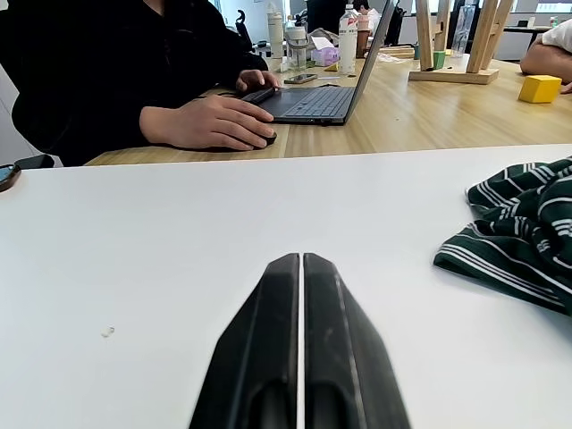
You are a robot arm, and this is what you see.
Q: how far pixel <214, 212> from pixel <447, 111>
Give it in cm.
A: 45.4 centimeters or so.
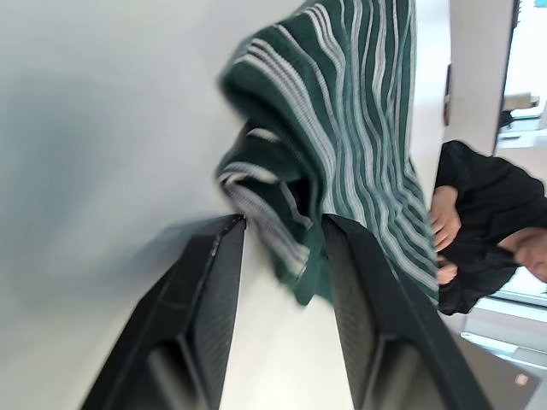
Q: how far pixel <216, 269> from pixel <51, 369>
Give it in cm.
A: 4.8 centimeters or so.
